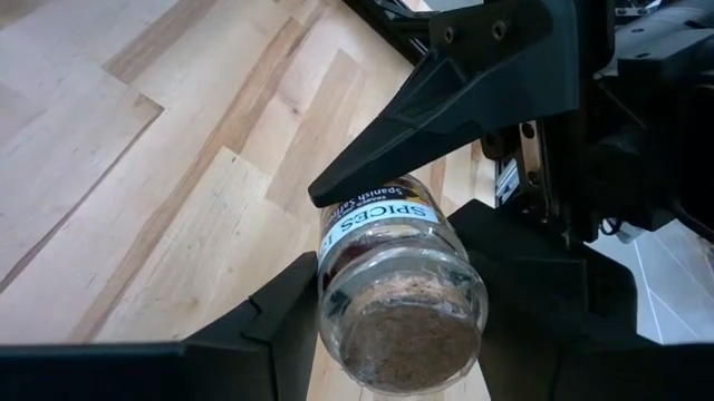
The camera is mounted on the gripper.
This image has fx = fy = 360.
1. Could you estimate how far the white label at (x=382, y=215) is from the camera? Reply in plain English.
Maybe 9.1 cm.
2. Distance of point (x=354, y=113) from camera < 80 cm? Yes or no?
yes
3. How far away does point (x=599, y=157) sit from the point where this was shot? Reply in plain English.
11.6 cm from the camera.
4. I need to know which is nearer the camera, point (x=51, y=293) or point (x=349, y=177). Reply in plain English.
Point (x=349, y=177) is closer to the camera.
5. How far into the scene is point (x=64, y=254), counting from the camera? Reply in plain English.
Roughly 18.3 cm from the viewpoint.
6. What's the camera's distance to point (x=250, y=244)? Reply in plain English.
24.7 cm.
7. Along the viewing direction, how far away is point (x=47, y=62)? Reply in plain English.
Estimated at 21.2 cm.
